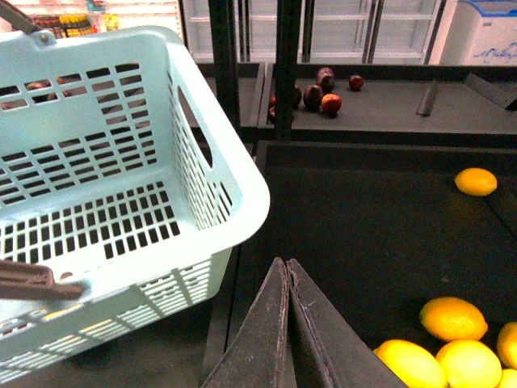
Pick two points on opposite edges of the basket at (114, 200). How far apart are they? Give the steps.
Physical size ≈ 30.4 cm
Edge pixels: (134, 28), (134, 329)
Size in pixels = 329 - 28 = 301 px
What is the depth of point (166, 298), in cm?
28.0
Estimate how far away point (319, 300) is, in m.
0.08
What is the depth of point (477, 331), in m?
0.46
